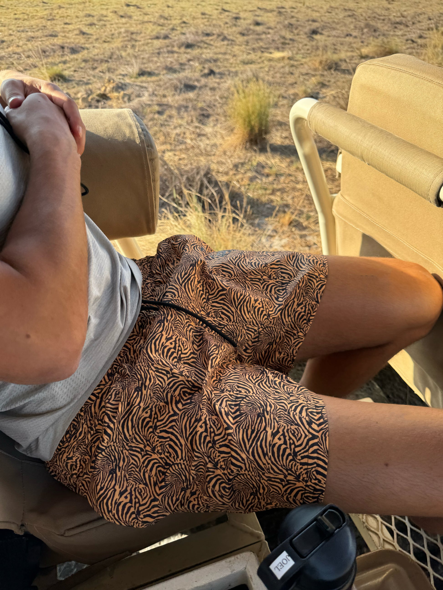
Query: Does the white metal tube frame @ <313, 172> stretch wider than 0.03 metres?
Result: yes
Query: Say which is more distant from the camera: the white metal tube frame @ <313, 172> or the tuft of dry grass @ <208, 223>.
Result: the tuft of dry grass
